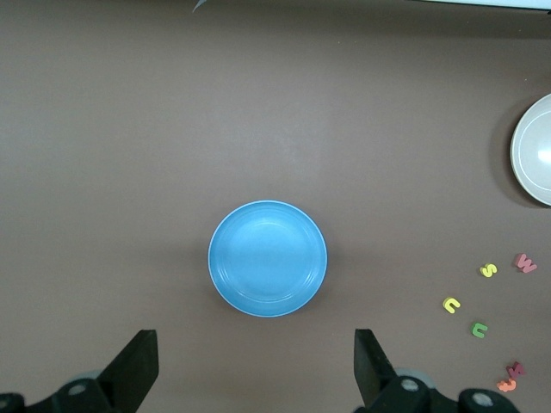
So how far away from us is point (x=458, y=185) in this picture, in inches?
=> Estimated at 22.6 in.
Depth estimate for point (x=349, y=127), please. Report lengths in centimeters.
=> 56.5 cm or so.
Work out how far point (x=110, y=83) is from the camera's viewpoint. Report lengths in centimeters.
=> It's roughly 55.2 cm from the lens.
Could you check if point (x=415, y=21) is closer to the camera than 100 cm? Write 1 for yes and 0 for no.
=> 1
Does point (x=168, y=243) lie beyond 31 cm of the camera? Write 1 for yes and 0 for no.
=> 1
